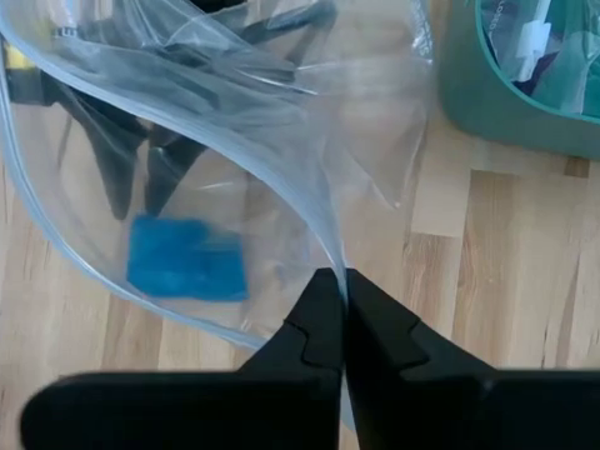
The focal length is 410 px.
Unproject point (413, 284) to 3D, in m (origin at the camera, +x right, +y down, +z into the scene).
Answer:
(0.084, 0.044, 0.299)

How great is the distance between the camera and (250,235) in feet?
1.022

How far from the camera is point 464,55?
22.7cm

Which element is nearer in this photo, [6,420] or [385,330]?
[385,330]

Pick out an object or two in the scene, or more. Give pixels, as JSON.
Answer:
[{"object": "clear plastic bag", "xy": [191, 150]}]

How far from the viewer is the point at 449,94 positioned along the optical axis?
282 millimetres

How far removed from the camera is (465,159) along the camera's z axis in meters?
0.306

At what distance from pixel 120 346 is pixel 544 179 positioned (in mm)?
345

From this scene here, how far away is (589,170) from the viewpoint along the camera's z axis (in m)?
0.298

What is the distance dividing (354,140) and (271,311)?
0.472 feet

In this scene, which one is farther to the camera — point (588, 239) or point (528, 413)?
point (588, 239)

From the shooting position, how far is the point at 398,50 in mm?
310

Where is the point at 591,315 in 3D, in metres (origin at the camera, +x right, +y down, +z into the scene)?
(0.211, 0.066, 0.291)

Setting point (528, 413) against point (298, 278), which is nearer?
point (528, 413)

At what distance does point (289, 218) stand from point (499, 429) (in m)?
0.279

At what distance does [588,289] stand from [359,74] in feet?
0.758

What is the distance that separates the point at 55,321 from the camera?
1.036 feet

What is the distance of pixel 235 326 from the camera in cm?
31.0
